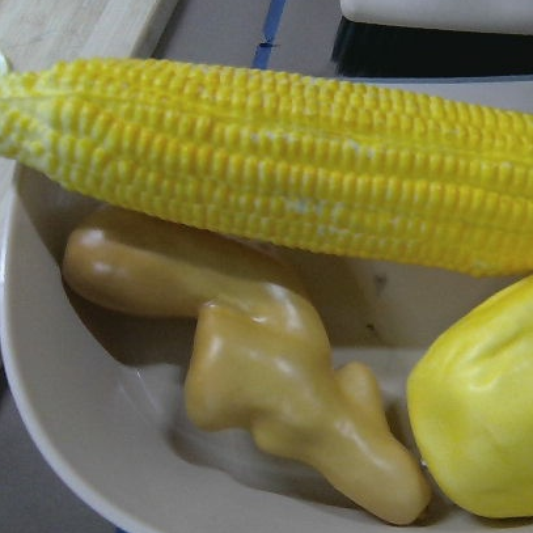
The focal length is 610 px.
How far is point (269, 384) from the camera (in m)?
0.179
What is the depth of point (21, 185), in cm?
18.6
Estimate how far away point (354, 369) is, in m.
0.194
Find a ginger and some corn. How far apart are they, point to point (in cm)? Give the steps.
Ginger: at (263, 377), depth ≈ 18.0 cm
Corn: at (286, 159), depth ≈ 17.1 cm
Offset across the image ≈ 6.3 cm
Depth offset = 18.0 - 17.1 = 0.9 cm
Straight-line distance = sqrt(offset across the image^2 + depth offset^2) = sqrt(6.3^2 + 0.9^2) = 6.4 cm
